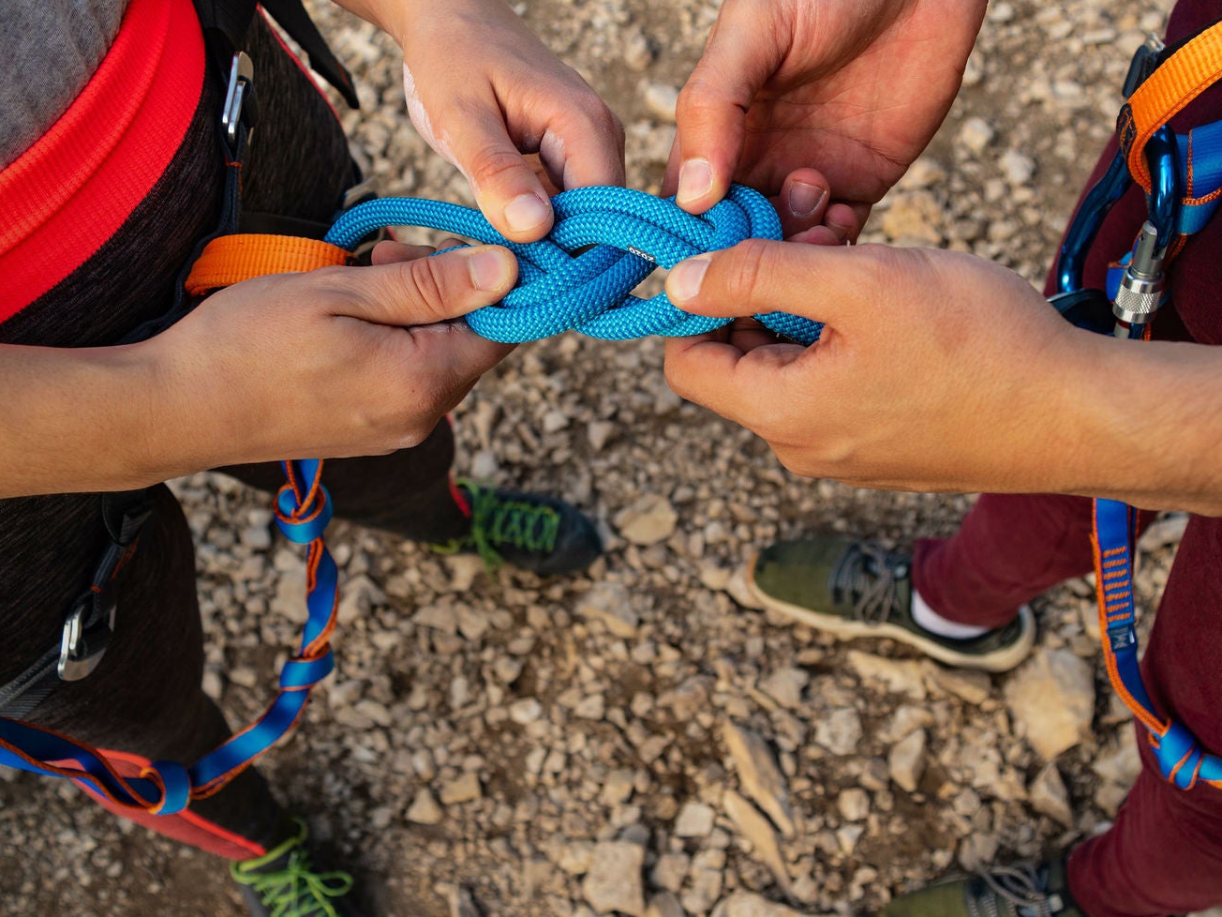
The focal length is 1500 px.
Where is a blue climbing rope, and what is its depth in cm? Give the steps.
Location: (591, 262)
Edge pixels: (327, 238), (818, 323)
Span in pixels = sqrt((818 - 327)**2 + (323 - 238)**2) = 498 px
Actual span ~ 23.6 cm
Distance = focal length * actual span / span in pixels = 1500 * 23.6 / 498 = 71.1 cm
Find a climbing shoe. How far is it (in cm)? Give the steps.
Location: (873, 601)
Edge pixels: (754, 559), (1023, 654)
Span in pixels = sqrt((1023 - 754)**2 + (654 - 559)**2) = 285 px
Actual span ~ 21.7 cm
Distance = focal length * actual span / span in pixels = 1500 * 21.7 / 285 = 114.2 cm
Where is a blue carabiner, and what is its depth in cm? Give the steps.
Location: (1164, 187)
Edge pixels: (1162, 127), (1164, 253)
Span in pixels = sqrt((1164 - 1162)**2 + (253 - 127)**2) = 126 px
Actual span ~ 6.0 cm
Distance = focal length * actual span / span in pixels = 1500 * 6.0 / 126 = 71.4 cm
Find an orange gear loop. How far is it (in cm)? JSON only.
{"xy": [1212, 69], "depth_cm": 69.2}
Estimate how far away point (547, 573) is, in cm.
117.7
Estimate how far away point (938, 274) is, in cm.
62.0
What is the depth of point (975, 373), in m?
0.613
